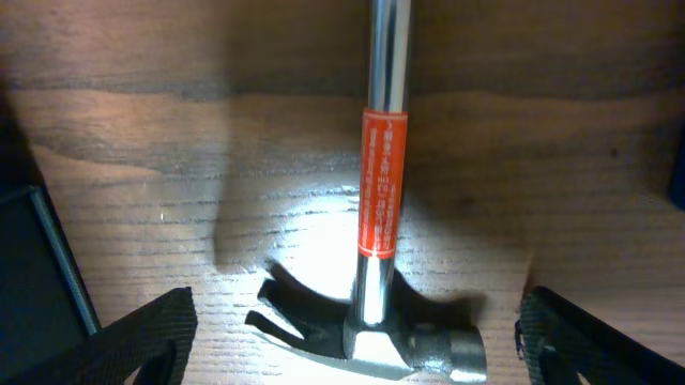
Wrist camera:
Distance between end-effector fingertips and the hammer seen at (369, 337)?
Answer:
1.0 cm
